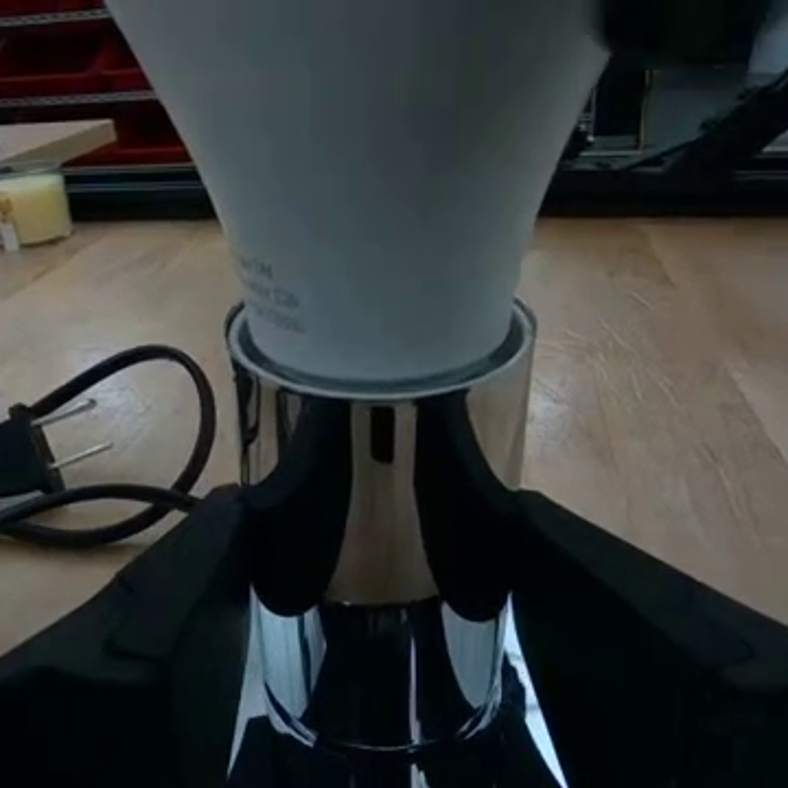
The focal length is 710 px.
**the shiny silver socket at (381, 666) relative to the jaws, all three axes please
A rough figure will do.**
left: 1 mm, then down: 13 mm, then back: 17 mm

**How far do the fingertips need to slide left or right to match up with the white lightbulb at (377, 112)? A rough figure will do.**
left: 5 mm

